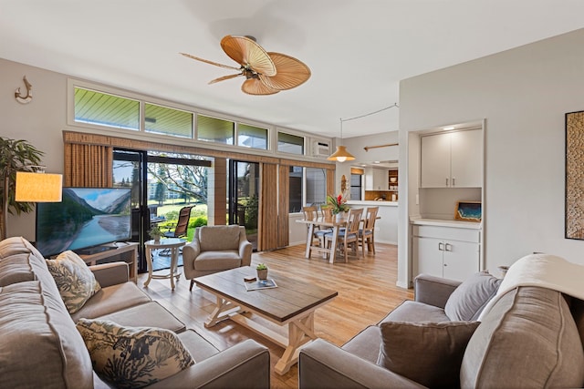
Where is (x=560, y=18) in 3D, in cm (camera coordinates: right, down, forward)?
(233, -153, 240)

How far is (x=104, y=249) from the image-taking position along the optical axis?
346cm

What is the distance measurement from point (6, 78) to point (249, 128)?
3536 millimetres

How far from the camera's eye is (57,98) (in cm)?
348

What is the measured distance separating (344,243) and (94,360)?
14.6 feet

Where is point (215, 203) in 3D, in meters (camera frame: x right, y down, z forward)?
(-1.54, 0.18, 5.59)

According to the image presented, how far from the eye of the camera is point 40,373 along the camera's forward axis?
29.6 inches

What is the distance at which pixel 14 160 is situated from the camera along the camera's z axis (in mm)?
3012

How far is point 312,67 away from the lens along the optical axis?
3365mm

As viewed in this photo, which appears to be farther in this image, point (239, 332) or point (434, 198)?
point (434, 198)

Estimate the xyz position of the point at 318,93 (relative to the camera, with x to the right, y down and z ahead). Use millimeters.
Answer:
(400, -1556, 4254)

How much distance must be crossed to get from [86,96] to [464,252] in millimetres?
5315

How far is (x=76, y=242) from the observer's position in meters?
3.17

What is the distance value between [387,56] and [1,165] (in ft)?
14.0

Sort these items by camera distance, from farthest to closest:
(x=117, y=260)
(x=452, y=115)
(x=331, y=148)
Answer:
(x=331, y=148) > (x=117, y=260) > (x=452, y=115)

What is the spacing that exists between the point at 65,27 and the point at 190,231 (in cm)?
492

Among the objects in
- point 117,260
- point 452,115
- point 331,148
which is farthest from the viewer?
point 331,148

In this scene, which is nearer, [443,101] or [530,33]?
[530,33]

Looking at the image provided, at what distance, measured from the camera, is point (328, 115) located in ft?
17.8

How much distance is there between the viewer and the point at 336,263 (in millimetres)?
4953

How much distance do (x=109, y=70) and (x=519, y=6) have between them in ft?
13.9

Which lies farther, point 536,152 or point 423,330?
point 536,152

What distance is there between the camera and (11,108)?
10.5ft
